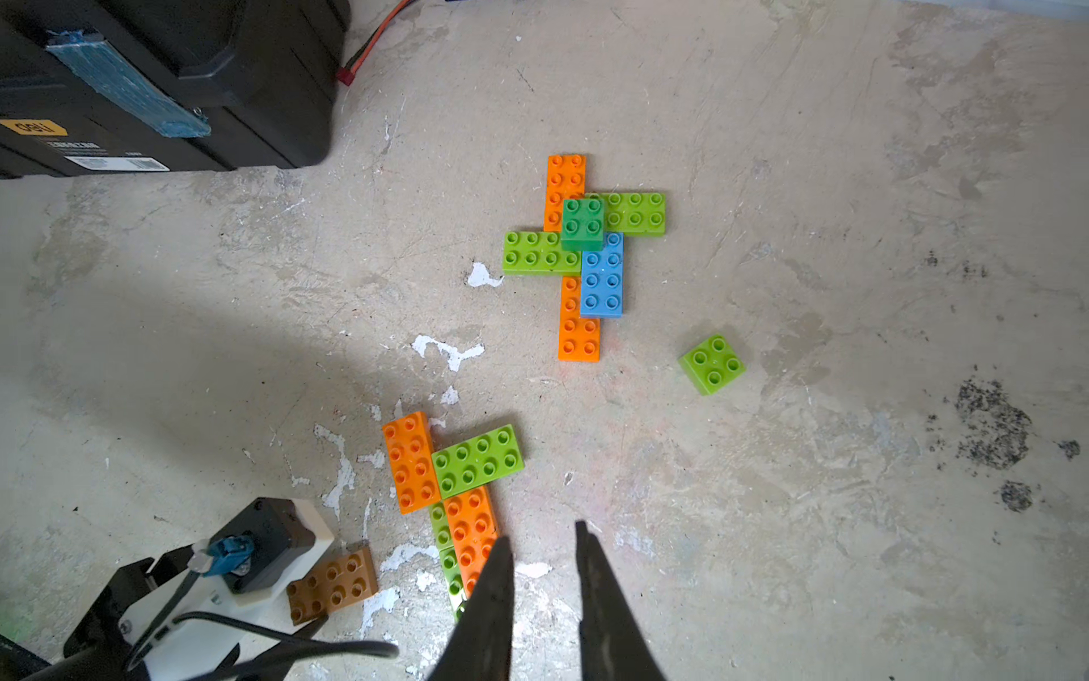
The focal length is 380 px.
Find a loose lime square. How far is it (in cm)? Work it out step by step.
Pixel: (711, 363)
Edge pixels: (690, 381), (732, 350)
Size in pixels = √((732 - 690)² + (381 - 350)²) = 52 px
Physical size ≈ 3.7 cm
Distance from the camera = focal length × physical size / size in pixels = 380 × 3.7 / 52 = 27.0 cm
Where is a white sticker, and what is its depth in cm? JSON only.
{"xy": [112, 162], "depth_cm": 36.5}
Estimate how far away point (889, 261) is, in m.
0.296
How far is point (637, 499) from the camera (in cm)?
28.2
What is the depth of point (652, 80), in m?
0.350
